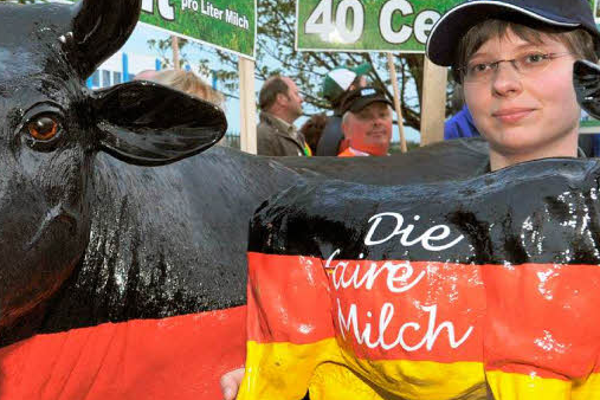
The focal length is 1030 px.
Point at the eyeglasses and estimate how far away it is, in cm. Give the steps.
Position in the image: (518, 65)
Opposite edges: (463, 75), (568, 53)
Apparent size = √((568 - 463)² + (75 - 53)²) = 107 px
Real size ≈ 13.2 cm
Distance = focal length × real size / apparent size = 1030 × 13.2 / 107 = 127.1 cm
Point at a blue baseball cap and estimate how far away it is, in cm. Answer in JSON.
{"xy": [515, 6], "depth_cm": 122.6}
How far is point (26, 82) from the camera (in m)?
1.185
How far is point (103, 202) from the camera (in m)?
1.288
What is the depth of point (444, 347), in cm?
92.4
